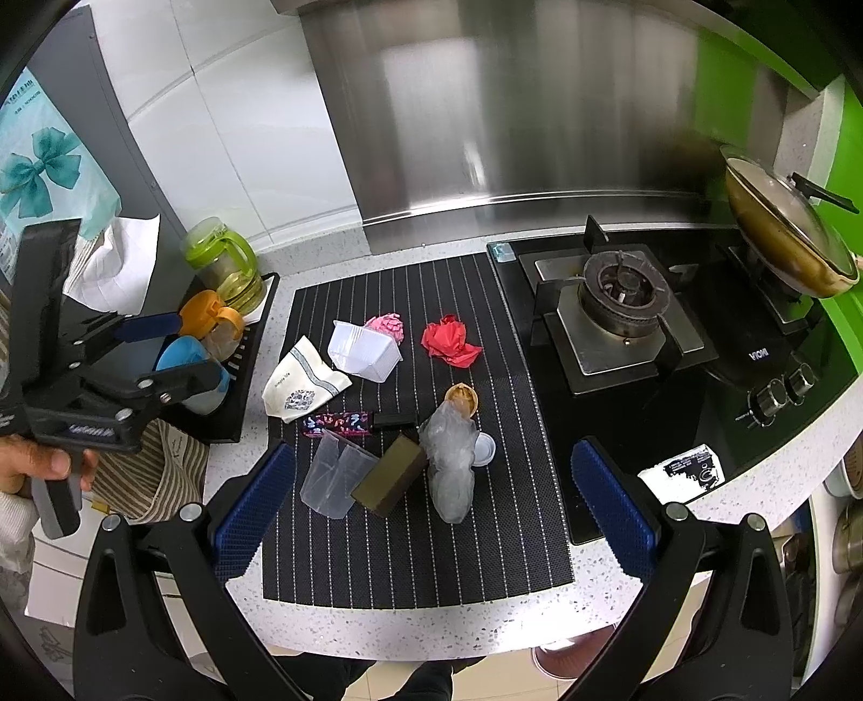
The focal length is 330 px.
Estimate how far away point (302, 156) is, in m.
0.381
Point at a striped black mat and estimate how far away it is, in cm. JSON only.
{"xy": [410, 540], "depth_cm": 26.6}
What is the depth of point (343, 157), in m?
0.387
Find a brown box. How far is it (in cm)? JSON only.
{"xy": [391, 475], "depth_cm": 25.5}
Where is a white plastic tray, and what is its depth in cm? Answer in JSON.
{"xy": [364, 348], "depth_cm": 33.9}
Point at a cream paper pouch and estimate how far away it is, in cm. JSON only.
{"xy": [305, 389], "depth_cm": 34.8}
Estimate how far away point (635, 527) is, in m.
0.063
